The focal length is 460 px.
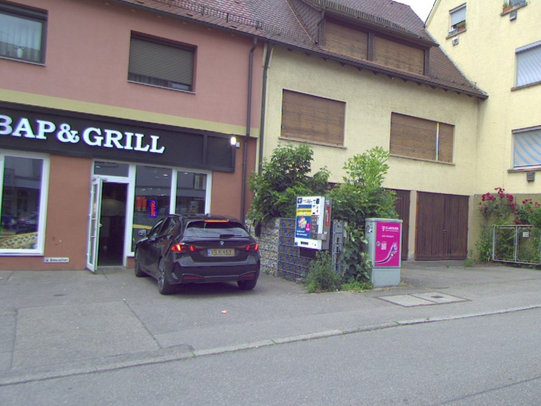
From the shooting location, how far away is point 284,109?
14.2 metres

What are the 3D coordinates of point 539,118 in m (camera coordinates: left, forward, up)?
(-9.25, 15.05, 2.81)

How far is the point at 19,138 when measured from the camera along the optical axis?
11222mm

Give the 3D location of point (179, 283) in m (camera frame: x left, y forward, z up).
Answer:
(1.80, 9.42, -1.56)

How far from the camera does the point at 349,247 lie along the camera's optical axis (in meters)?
9.20

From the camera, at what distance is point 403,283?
950cm

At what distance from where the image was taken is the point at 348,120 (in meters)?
15.1

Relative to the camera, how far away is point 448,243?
17.1 m

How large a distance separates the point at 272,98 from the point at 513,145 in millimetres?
9140

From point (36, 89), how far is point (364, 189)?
7.90 m

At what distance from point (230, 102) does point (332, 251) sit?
5911 millimetres

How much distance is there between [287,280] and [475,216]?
10.4 m

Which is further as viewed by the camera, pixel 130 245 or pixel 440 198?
pixel 440 198

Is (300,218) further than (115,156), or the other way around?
(115,156)

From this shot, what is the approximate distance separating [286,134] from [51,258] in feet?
23.3

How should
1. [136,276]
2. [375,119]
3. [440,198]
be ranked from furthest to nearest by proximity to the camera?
[440,198], [375,119], [136,276]

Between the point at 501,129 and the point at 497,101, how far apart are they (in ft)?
3.53

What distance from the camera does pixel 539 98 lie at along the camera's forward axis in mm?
15101

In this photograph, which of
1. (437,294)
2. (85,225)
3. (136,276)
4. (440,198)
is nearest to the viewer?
(437,294)

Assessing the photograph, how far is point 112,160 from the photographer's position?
1212 centimetres

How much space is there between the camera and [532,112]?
50.3 feet

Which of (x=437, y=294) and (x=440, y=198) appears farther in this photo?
(x=440, y=198)

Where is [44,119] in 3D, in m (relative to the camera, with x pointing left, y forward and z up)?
(5.31, 11.34, 1.89)
